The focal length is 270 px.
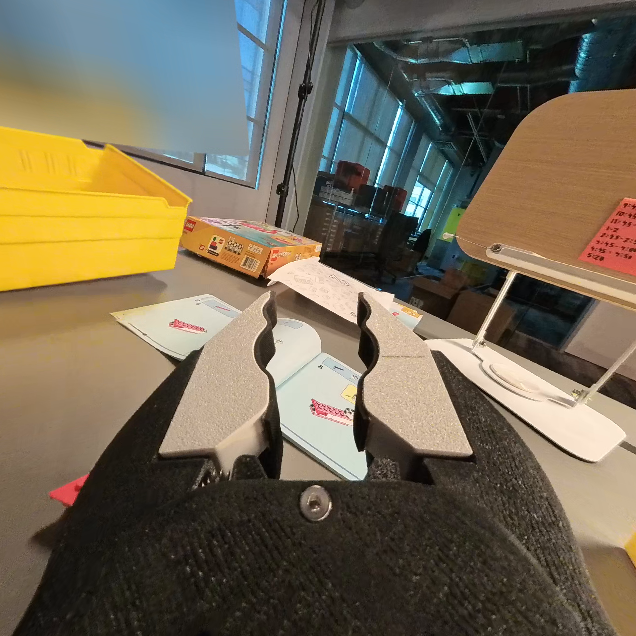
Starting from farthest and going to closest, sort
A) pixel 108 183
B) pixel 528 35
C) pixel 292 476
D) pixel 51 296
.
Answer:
pixel 528 35 > pixel 108 183 > pixel 51 296 > pixel 292 476

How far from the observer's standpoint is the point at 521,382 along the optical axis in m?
0.373

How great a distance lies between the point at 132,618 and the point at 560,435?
394 millimetres

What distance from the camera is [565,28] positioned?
7.844 feet

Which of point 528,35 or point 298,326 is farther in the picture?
point 528,35

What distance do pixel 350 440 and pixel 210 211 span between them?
3431mm

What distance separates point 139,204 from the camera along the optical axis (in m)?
0.287

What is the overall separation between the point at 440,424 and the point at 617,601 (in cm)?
21.9

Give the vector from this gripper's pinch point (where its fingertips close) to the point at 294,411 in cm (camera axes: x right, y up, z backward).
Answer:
(-1.9, -9.0, -6.7)

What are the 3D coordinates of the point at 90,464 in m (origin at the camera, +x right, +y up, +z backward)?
(-0.126, -0.081, -0.148)

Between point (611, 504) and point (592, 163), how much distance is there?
0.369 metres

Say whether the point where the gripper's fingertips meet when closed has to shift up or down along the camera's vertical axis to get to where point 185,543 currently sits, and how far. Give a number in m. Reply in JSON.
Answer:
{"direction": "down", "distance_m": 0.052}

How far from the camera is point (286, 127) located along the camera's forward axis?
326.4 centimetres

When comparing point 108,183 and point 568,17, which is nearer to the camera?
point 108,183

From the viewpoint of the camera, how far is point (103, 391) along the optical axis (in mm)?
192

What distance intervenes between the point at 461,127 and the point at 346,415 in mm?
6322

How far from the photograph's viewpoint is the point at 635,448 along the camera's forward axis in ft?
1.037

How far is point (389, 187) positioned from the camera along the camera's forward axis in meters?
4.775

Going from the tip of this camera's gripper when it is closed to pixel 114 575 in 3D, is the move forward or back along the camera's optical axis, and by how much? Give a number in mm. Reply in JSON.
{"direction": "back", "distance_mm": 111}

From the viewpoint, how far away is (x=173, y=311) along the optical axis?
0.314 meters

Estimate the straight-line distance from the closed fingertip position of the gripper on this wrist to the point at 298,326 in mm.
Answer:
153

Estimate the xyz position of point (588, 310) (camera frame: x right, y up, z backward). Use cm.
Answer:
(297.7, 8.2, -293.4)

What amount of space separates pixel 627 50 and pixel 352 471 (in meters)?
4.533

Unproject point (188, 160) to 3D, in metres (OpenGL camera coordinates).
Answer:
(-1.354, 1.653, -2.794)

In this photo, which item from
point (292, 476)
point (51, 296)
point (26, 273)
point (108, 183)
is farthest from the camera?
point (108, 183)

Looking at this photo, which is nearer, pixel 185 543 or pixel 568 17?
pixel 185 543

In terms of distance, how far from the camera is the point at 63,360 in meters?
0.207
